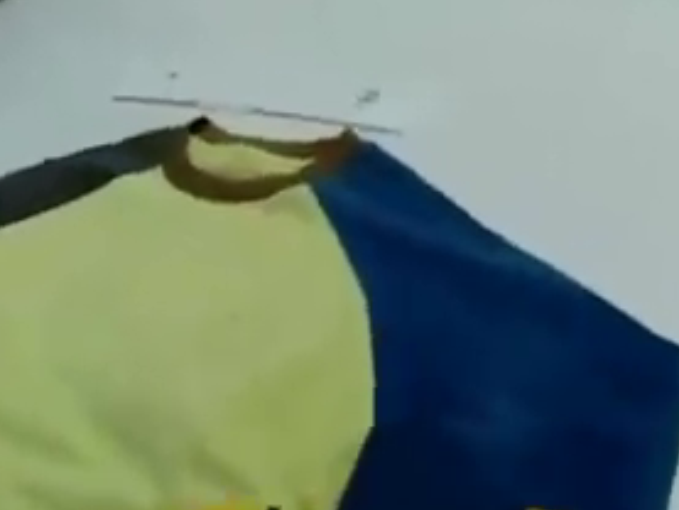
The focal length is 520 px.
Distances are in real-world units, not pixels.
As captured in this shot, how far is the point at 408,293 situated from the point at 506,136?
13.9 cm

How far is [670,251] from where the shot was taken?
219 millimetres

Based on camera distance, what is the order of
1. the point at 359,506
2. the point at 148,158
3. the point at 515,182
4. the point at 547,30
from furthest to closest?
the point at 547,30
the point at 148,158
the point at 515,182
the point at 359,506

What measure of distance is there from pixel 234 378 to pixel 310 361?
0.101 ft

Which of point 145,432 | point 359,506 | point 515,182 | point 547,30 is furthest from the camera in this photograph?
point 547,30

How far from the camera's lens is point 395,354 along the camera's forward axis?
0.20 m

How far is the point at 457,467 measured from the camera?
0.503ft

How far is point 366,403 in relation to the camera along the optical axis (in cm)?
18.5

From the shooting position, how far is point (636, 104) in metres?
0.31

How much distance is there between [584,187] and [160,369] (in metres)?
0.23

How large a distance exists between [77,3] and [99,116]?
0.62 meters

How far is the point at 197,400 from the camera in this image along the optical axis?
0.19 metres

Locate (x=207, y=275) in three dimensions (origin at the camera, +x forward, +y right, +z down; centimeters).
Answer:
(24.5, -6.4, 1.0)

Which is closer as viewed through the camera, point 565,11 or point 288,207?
point 288,207

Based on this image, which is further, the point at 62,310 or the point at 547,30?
the point at 547,30

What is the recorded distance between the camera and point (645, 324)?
0.20 m

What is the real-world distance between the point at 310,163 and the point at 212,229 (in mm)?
70

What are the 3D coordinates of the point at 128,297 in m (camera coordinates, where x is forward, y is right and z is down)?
(0.237, -0.102, 0.020)

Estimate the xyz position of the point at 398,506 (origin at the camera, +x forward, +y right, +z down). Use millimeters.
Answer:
(146, 17, 77)

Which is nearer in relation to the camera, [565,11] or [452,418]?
[452,418]

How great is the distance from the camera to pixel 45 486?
0.17 m

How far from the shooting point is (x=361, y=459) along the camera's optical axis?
16.4 cm

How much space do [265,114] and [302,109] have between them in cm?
2.7
